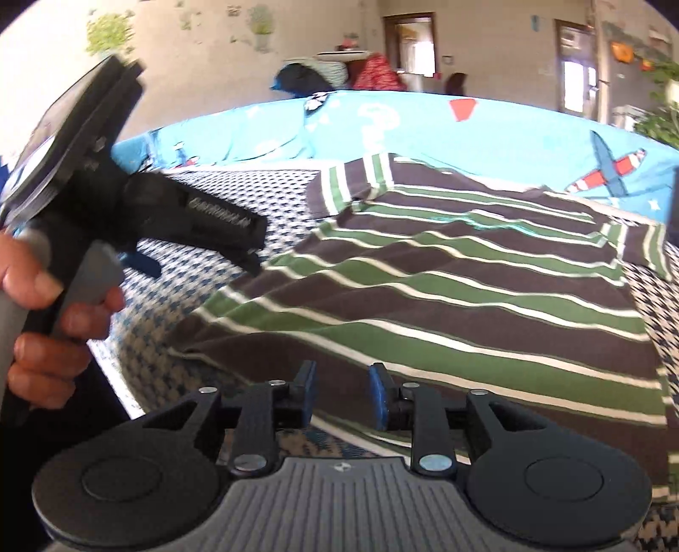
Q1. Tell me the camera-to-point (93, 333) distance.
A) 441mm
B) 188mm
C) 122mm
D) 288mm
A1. C

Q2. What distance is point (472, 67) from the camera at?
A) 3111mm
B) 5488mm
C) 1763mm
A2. A

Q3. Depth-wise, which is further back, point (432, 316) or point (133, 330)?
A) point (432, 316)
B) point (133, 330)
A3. B

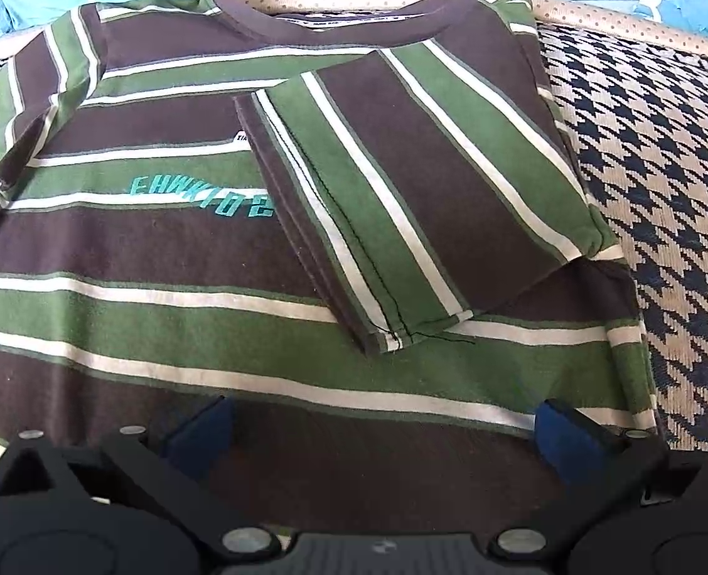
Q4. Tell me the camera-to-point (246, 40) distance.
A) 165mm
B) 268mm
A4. B

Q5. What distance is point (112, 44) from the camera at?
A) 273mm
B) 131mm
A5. A

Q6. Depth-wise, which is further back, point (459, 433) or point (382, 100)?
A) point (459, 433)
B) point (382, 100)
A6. B

